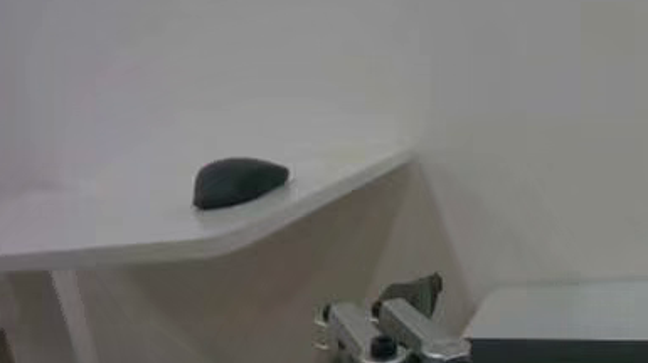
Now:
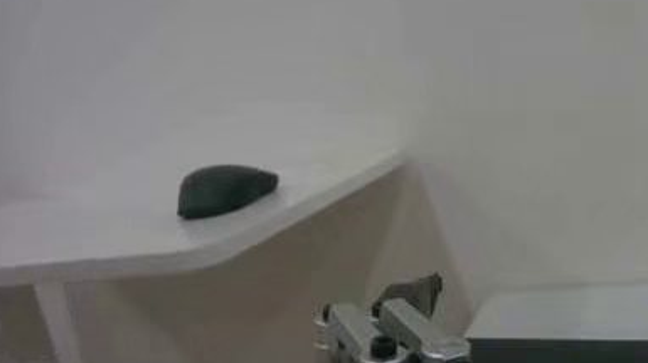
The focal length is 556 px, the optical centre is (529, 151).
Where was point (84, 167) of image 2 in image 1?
[99, 159]
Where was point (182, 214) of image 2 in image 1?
[197, 204]
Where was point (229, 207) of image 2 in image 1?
[242, 198]
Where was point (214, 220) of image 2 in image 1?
[227, 211]
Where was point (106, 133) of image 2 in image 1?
[121, 126]
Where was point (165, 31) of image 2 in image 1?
[179, 27]
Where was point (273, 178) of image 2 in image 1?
[285, 171]
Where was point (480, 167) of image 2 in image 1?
[483, 164]
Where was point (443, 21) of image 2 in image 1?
[449, 21]
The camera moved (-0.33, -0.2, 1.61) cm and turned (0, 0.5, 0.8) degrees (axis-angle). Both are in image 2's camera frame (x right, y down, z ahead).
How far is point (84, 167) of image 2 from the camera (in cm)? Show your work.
Match in image 1: (99, 159)
Lens distortion: too large to triangulate
Depth: about 80.7 cm
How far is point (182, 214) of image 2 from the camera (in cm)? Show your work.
Match in image 1: (197, 204)
Lens distortion: small
Without the rotation = (197, 204) rotated by (0, -0.5, -0.8) degrees = (191, 209)
Parallax in x = 191 - 182 = 9 px, too small to triangulate
Depth: about 49.9 cm
